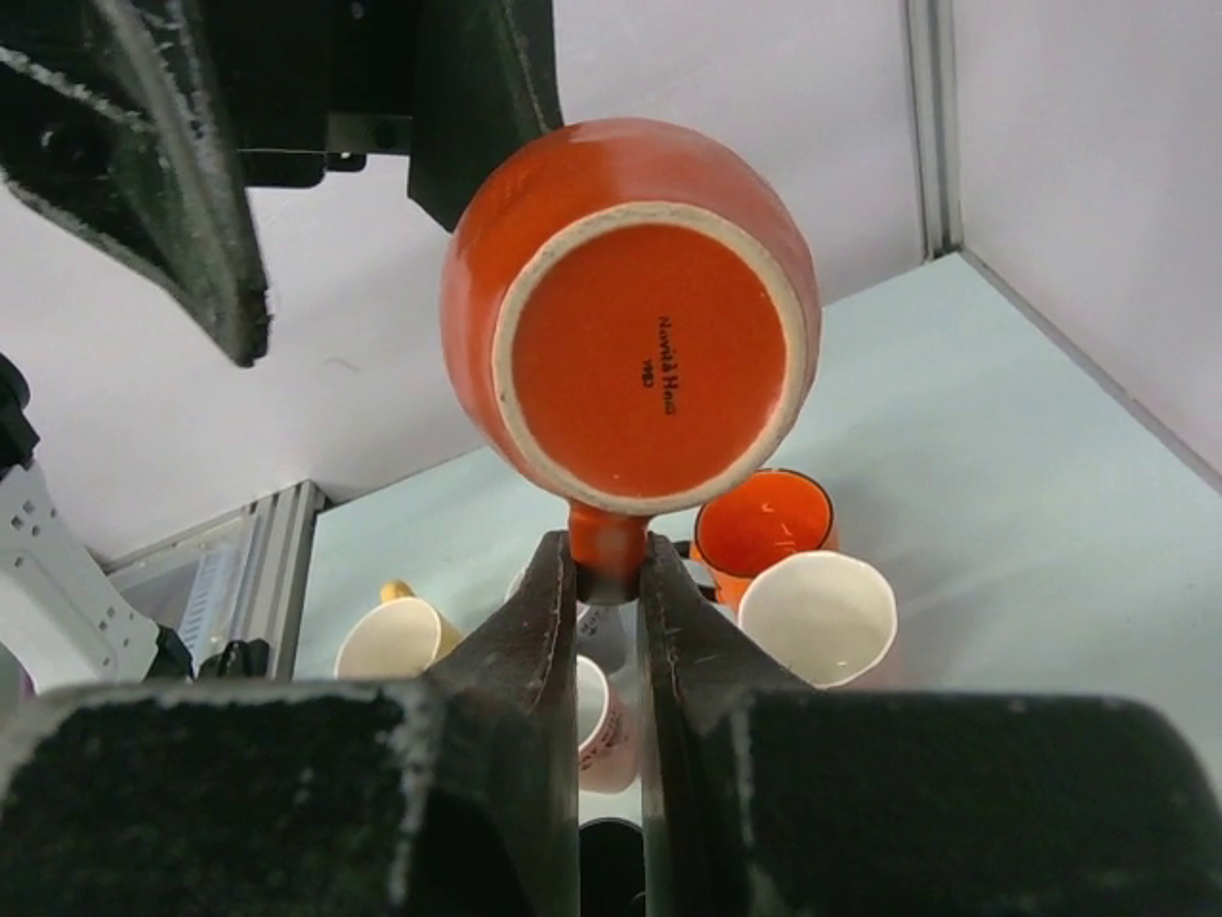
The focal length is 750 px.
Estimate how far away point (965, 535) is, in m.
0.52
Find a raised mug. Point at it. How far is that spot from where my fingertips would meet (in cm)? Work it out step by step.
Where the fingertips would meet: pixel (613, 548), depth ≈ 14.9 cm
Raised mug: pixel (640, 325), depth ≈ 8.9 cm
Forward = object depth - fingertip depth = 8.9 - 14.9 = -6.0 cm
Right of the fingertips ≈ 0.4 cm
Down from the fingertips ≈ -3.3 cm
Straight-line distance = sqrt(forward^2 + right^2 + down^2) = sqrt((-6.0)^2 + 0.4^2 + (-3.3)^2) = 6.9 cm
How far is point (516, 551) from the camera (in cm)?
65.4
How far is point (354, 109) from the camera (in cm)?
17.6
